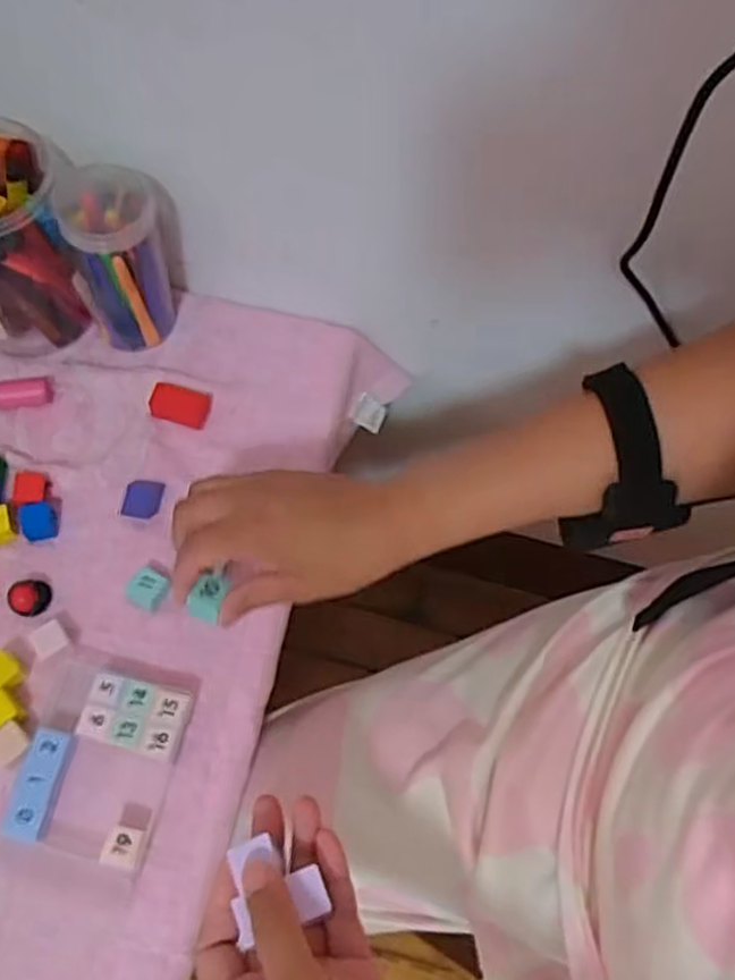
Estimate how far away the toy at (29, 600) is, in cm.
54.1
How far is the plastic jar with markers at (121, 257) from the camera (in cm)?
58.4
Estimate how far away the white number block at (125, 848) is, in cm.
47.5
